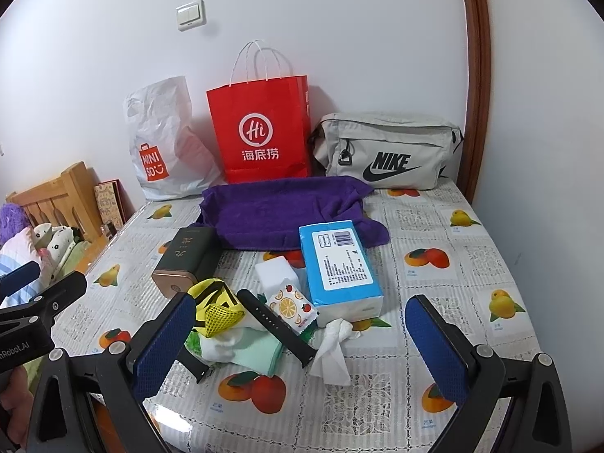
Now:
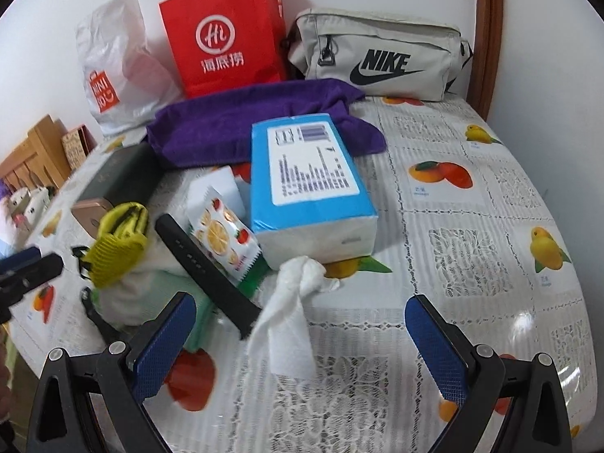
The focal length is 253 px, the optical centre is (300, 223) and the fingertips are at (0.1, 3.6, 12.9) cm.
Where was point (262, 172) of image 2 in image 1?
[314, 268]
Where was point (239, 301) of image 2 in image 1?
[301, 344]
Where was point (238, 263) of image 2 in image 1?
[301, 323]
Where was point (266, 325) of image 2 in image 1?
[320, 358]
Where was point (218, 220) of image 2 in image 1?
[290, 297]
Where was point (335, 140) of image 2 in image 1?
[357, 242]
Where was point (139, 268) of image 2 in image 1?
[236, 325]
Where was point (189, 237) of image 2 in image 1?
[265, 306]
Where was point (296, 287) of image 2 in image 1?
[337, 336]
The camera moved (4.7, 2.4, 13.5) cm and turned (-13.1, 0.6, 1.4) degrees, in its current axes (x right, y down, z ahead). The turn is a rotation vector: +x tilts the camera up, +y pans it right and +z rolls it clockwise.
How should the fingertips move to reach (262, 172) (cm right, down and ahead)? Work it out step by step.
In image 1: (314, 268)
Lens distortion: small
Without the rotation = (314, 268) rotated by (13.1, -0.6, -1.4) degrees = (312, 209)
Disparity in x = 312 − 262 = 50 px
Pixels from centre = 312 − 300 = 12 px
Depth = (focal length × move right − pixels from centre × move ahead) / disparity = (253 × 4.7 − 12 × 13.5) / 50 = (1189.1 − 162) / 50 = 1027.1 / 50 = 20.5 cm
Right of the camera = (x − centre x) × depth / focal length = (262 − 300) × 20.5 / 253 = -3.1 cm
Down from the camera = (y − centre y) × depth / focal length = (172 − 223) × 20.5 / 253 = -4.1 cm
From the fingertips = (right, down, depth) − fingertips = (-3.1, -4.1, 20.5) − (0.1, 3.6, 12.9) = (-3.2, -7.7, 7.6) cm
Between the fingers? no
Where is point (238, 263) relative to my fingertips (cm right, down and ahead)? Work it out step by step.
In image 1: (301, 323)
Lens distortion: small
Without the rotation = (301, 323) rotated by (13.1, -0.6, -1.4) degrees = (300, 261)
Disparity in x = 300 − 238 = 62 px
Pixels from centre = 300 − 300 = 0 px
Depth = (focal length × move right − pixels from centre × move ahead) / disparity = (253 × 4.7 − 0 × 13.5) / 62 = (1189.1 − 0) / 62 = 1189.1 / 62 = 19.2 cm
Right of the camera ≈ -4.9 cm
Down from the camera ≈ 3.2 cm
From the fingertips = (right, down, depth) − fingertips = (-4.9, 3.2, 19.2) − (0.1, 3.6, 12.9) = (-5.0, -0.4, 6.3) cm
Between the fingers? no
